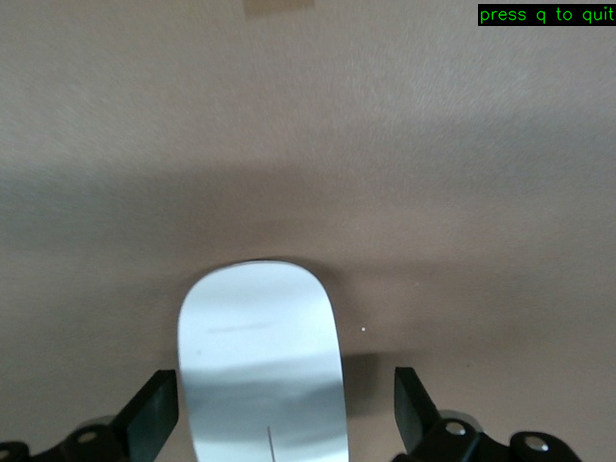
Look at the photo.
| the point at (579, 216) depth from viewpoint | 149 millimetres |
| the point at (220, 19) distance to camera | 124 millimetres |
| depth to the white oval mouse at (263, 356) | 136 millimetres |
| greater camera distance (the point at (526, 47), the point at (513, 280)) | the point at (513, 280) |
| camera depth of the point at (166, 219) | 138 millimetres |
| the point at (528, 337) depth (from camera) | 161 millimetres |
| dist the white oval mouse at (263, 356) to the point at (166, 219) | 62 millimetres |
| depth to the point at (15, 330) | 144 millimetres |
